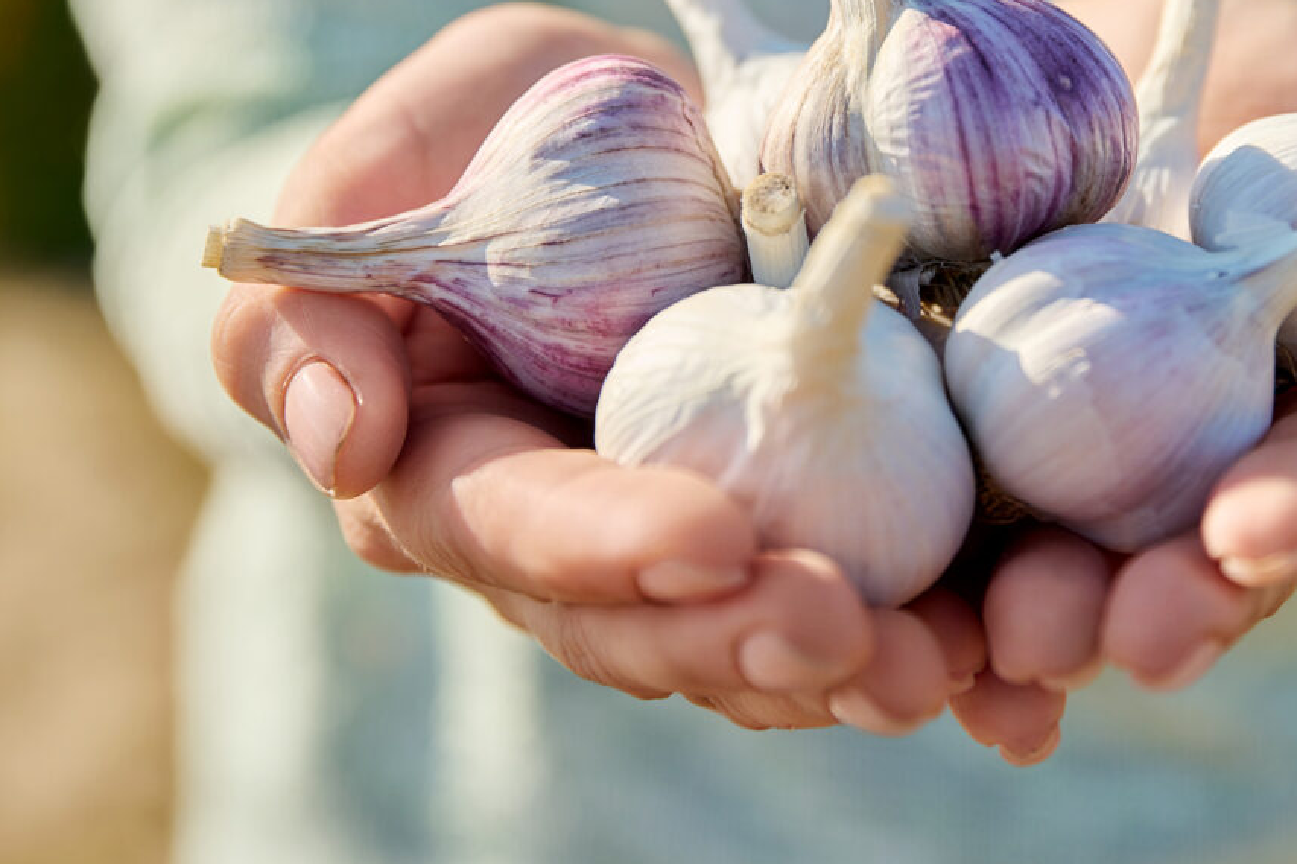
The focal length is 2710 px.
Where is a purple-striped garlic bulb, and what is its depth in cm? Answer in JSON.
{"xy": [542, 231], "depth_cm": 37.5}
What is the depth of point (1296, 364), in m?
0.38
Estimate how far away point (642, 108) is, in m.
0.38
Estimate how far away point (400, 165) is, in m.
0.41
